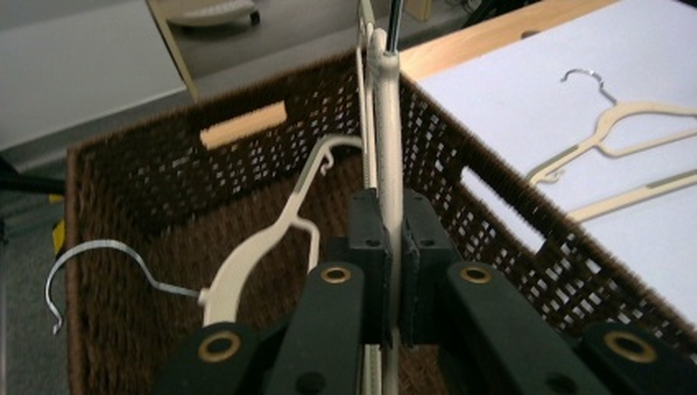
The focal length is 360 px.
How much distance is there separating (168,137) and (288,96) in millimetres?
106

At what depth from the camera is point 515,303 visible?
0.063 metres

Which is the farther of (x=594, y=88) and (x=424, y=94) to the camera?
(x=594, y=88)

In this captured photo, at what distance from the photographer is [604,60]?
511 mm

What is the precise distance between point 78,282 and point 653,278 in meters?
0.434

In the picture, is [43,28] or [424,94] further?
[43,28]

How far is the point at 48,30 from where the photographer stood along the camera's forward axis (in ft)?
3.391

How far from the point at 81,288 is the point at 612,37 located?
28.40 inches

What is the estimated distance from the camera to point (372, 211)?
97 mm

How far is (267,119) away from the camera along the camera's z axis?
458 mm

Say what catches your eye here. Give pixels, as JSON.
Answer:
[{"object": "thin cream bar", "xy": [388, 124]}]

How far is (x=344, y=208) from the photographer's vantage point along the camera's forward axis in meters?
0.355

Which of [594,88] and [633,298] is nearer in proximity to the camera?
[633,298]

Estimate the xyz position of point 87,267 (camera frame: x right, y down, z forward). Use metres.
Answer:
(-0.153, 0.041, 0.208)

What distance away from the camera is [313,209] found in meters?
0.354

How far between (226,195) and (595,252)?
305 mm

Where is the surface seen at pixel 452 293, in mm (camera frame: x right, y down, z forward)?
(20, 19, 69)

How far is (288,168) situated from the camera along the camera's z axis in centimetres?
37.6
